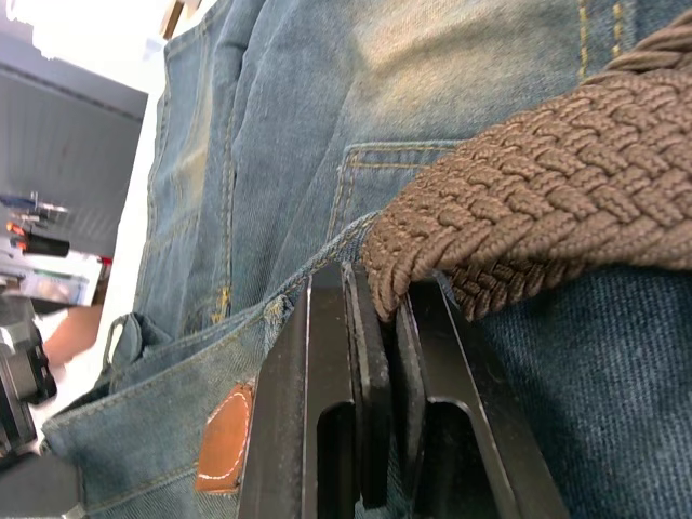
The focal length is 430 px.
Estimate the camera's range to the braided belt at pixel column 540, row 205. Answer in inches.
2.4 inches
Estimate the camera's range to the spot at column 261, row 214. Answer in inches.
7.8 inches
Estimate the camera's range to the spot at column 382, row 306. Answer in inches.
2.9 inches
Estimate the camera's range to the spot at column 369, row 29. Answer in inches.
6.6 inches
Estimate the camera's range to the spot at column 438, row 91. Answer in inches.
5.1 inches
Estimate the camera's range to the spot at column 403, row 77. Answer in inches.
5.7 inches
